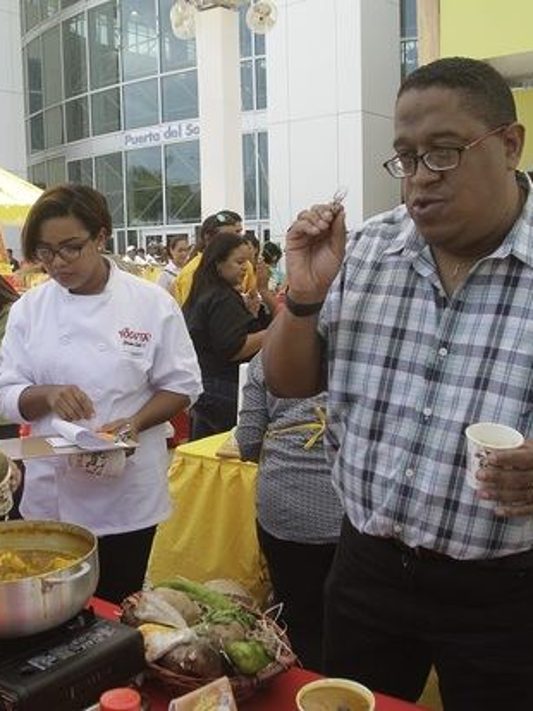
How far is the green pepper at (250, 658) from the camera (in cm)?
154.8
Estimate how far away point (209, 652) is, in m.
1.552
